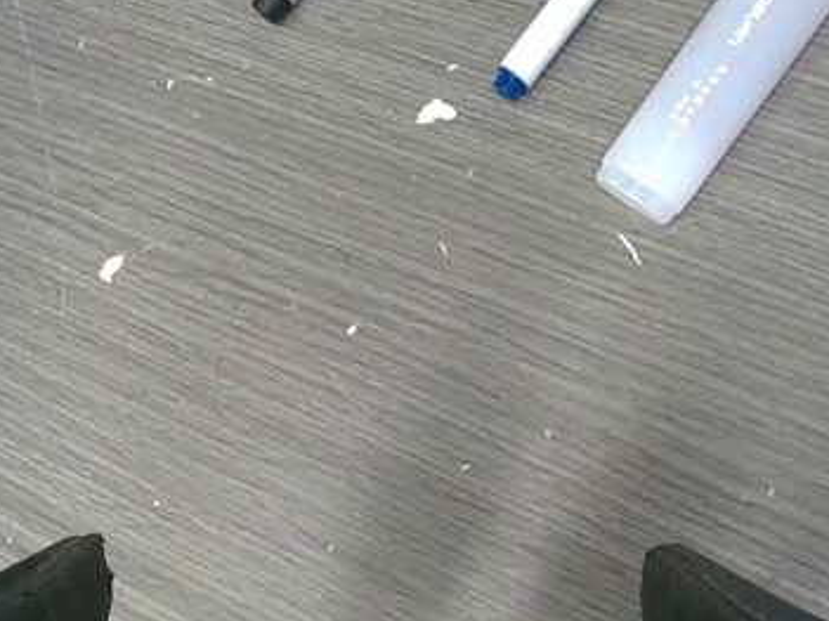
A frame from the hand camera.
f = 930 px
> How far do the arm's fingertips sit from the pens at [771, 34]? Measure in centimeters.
Roughly 16.2 centimeters
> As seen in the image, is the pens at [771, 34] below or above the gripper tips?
Above
